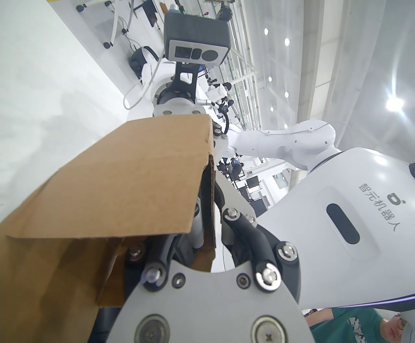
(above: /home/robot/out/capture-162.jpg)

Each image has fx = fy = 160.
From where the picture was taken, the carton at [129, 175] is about 8.3 cm away.
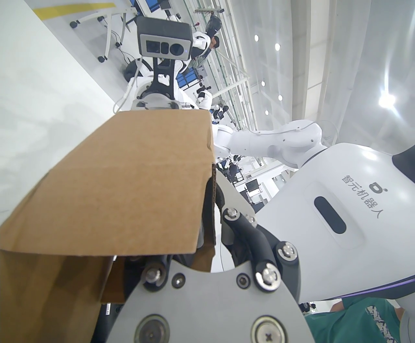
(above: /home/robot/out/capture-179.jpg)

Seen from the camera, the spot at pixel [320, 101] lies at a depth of 472.5 cm.
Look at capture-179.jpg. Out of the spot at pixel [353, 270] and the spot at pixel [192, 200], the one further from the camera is the spot at pixel [353, 270].
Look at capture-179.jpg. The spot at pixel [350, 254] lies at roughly 22.1 cm from the camera.
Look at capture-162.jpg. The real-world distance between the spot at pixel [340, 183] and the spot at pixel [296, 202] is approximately 8.9 cm.
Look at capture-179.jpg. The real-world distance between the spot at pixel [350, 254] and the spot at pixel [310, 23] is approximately 492.2 cm.
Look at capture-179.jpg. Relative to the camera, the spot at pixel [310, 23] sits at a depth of 312.9 cm.
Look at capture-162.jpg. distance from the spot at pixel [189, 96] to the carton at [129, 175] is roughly 20.3 cm
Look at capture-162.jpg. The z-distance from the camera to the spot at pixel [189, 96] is 24.5 cm.
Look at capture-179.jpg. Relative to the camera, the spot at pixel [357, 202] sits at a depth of 23.1 cm.
